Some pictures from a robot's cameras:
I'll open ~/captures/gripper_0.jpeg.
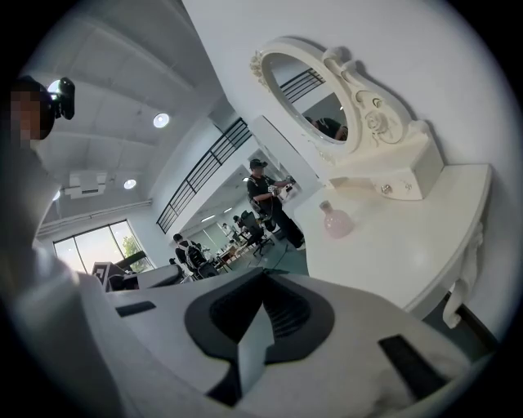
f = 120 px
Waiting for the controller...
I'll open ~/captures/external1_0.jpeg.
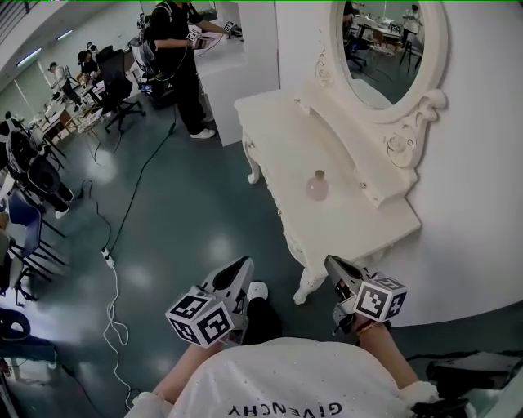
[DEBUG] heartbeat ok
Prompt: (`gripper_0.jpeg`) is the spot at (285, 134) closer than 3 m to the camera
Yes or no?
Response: Yes

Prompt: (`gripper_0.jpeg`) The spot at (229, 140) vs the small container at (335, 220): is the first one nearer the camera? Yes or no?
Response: No

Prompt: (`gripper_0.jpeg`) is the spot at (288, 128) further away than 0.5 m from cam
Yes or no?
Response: Yes

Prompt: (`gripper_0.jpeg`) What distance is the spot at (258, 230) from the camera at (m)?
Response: Somewhere near 3.15 m.

